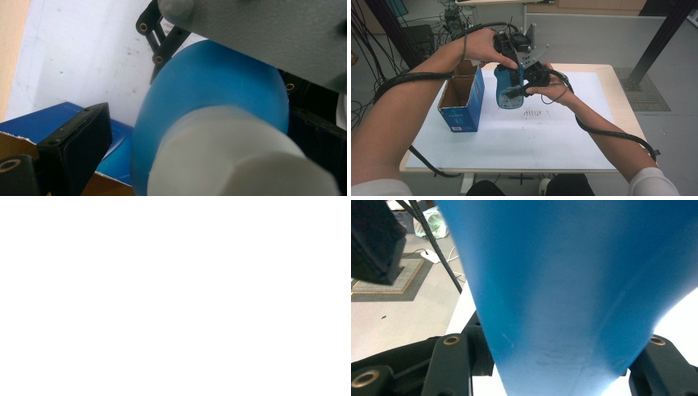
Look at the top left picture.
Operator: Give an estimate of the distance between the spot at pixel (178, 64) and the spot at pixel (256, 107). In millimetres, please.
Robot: 39 millimetres
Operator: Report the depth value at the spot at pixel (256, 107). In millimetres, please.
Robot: 73 millimetres
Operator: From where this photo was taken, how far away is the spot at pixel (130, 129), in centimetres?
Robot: 37.1 centimetres
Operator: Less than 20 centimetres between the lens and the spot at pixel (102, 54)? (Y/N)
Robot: N
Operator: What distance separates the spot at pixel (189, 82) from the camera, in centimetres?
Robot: 7.5 centimetres
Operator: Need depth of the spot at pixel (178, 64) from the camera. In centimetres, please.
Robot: 8.3 centimetres
